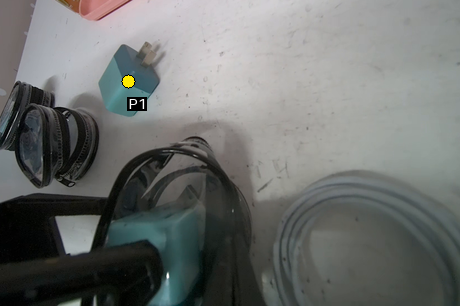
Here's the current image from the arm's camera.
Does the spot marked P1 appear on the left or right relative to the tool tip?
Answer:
Should be left.
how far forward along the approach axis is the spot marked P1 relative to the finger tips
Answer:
Around 9.2cm forward.
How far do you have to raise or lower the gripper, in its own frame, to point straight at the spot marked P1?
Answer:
A correction of 5.8cm up.
